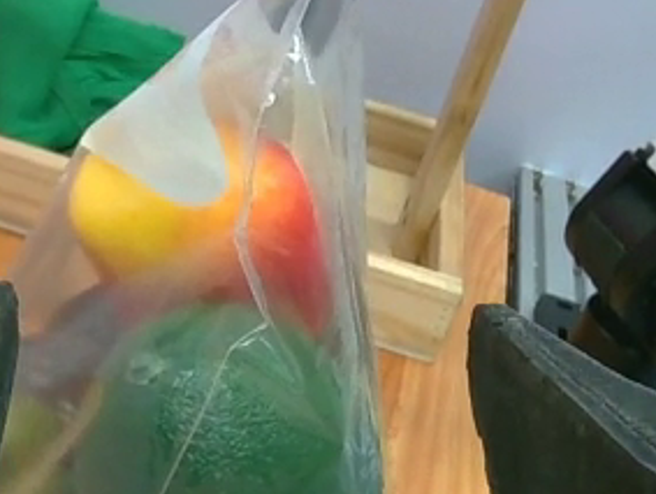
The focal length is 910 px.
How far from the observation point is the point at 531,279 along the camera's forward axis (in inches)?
26.26

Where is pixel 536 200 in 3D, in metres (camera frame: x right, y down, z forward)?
(0.174, -0.040, 0.782)

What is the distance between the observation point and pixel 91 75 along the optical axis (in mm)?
659

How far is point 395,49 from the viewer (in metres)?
0.782

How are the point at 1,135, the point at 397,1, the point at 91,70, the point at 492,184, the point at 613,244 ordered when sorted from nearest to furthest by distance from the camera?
the point at 613,244 < the point at 1,135 < the point at 91,70 < the point at 397,1 < the point at 492,184

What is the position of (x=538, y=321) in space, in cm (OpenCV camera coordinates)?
(13.6, 4.8, 61.0)

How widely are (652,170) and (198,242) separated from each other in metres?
0.376

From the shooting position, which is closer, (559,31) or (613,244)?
(613,244)

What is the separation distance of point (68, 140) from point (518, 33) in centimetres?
40.7

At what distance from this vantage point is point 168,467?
0.145 m

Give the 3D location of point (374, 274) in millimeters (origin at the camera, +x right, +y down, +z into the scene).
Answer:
(25, 15, 521)

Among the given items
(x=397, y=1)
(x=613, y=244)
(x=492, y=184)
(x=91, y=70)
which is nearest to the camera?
(x=613, y=244)

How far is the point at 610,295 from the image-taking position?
476 millimetres

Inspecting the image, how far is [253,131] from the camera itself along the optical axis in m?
0.145

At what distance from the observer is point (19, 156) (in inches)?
20.05

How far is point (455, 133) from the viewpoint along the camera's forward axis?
0.573 metres

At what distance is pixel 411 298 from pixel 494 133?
1.110 feet

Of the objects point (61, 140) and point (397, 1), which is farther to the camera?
point (397, 1)

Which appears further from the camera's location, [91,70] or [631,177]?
[91,70]

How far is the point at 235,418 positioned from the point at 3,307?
0.133 ft

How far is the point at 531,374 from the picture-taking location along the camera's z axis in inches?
4.69
